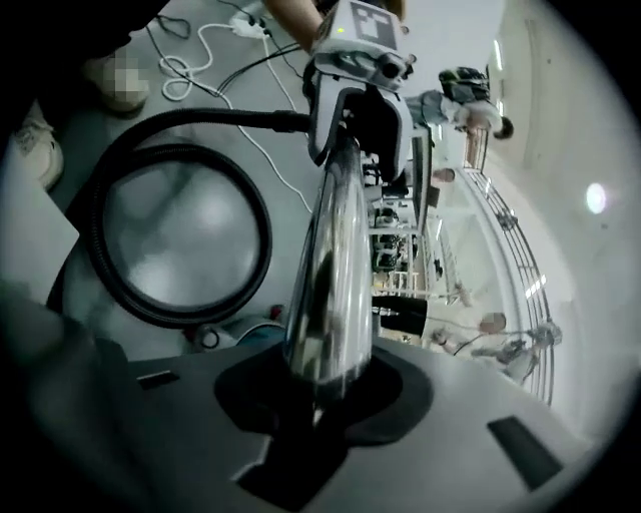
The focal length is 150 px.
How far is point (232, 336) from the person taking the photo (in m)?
0.320

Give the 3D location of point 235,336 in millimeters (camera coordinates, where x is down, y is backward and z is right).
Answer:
(196, -327, -226)

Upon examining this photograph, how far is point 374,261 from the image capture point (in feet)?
8.908

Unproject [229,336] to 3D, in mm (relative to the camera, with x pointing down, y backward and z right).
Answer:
(188, -309, -231)

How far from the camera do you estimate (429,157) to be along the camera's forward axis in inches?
40.34

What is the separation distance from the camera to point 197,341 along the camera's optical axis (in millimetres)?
259

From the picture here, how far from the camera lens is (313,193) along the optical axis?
2.695 ft

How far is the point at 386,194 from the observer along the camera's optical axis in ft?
6.560

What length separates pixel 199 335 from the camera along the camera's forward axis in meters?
0.266

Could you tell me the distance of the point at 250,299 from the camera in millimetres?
455

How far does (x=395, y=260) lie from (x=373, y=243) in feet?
1.729
